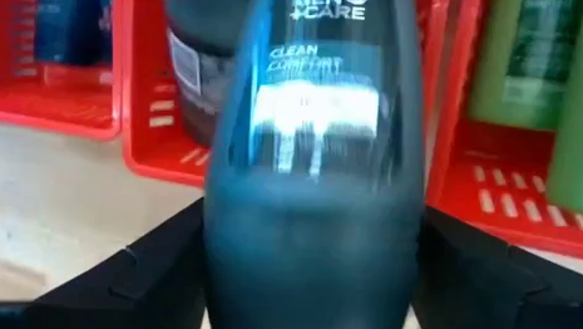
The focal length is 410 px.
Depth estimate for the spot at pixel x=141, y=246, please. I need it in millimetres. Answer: It's roughly 75 mm from the lens.
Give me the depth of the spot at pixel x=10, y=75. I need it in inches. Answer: It's roughly 9 in from the lens.
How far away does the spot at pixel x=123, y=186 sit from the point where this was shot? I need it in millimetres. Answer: Approximately 240 mm.
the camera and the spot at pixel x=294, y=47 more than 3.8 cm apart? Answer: yep
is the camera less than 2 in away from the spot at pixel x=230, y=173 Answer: nope
